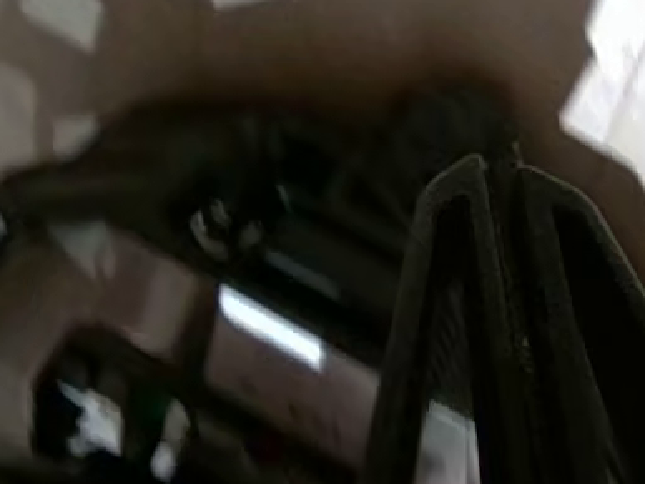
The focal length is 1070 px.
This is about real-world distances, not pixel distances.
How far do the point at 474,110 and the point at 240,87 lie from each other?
229mm

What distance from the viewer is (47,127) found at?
0.963 metres

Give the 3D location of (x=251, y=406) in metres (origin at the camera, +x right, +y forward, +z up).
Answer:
(-0.038, 0.605, -0.091)

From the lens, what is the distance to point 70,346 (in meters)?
0.690

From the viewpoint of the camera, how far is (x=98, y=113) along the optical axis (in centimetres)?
91.7

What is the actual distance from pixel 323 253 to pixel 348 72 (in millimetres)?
233

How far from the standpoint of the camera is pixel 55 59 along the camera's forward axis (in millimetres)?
895

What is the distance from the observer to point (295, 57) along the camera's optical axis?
766mm

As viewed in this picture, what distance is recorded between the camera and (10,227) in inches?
22.92

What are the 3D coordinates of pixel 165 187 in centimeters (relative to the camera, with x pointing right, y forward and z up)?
(-8.0, 56.7, 2.8)

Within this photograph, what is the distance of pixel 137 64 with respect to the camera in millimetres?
853

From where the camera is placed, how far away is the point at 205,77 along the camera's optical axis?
32.43 inches

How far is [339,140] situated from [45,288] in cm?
23.2

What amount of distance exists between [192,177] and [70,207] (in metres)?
0.064

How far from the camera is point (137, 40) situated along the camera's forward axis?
835 mm

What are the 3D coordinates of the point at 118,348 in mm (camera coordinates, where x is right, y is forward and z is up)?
(-117, 642, -62)

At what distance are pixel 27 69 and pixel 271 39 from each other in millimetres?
262
